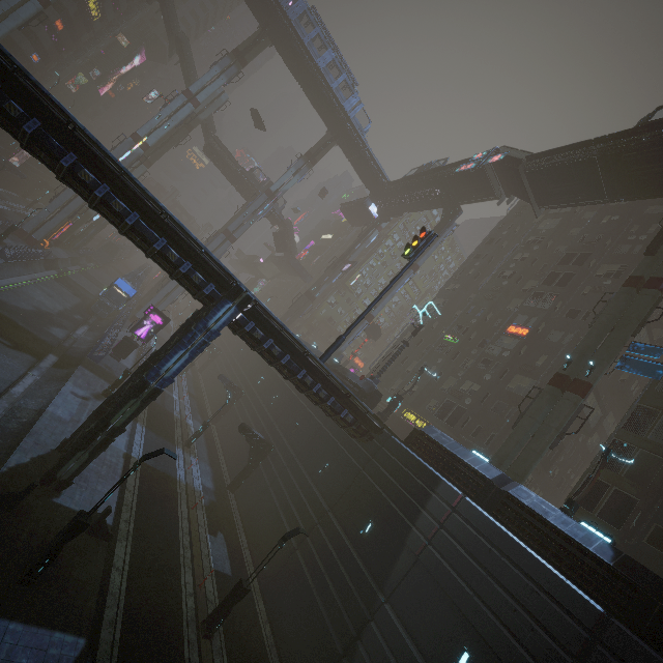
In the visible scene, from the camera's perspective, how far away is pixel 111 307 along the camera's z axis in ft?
132

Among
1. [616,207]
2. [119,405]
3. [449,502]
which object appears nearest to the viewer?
[119,405]

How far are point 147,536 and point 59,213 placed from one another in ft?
139

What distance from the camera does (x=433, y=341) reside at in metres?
41.7

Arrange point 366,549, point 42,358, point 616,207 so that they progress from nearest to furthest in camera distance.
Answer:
point 366,549, point 42,358, point 616,207

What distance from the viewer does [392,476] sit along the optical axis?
1936 centimetres

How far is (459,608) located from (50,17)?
82755 millimetres

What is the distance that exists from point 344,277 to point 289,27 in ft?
136

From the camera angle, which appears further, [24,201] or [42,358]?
[24,201]

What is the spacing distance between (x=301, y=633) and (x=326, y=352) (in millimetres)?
14067

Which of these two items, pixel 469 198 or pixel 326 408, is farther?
pixel 469 198

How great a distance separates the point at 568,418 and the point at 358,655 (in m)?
16.5

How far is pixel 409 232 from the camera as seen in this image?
253 ft

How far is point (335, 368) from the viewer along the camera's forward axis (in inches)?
1256

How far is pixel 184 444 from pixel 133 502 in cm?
1025

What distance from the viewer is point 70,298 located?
130 feet

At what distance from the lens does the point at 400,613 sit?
1451cm

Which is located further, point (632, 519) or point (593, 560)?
point (632, 519)

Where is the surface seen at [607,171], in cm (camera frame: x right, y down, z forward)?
(2141, -1241, 2570)

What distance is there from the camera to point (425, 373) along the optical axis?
36750mm

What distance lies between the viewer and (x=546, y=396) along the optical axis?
69.3ft

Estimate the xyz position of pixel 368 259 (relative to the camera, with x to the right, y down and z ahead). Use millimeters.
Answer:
(7994, -15651, 72062)

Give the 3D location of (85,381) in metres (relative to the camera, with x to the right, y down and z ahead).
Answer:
(-17.85, 3.64, 24.05)
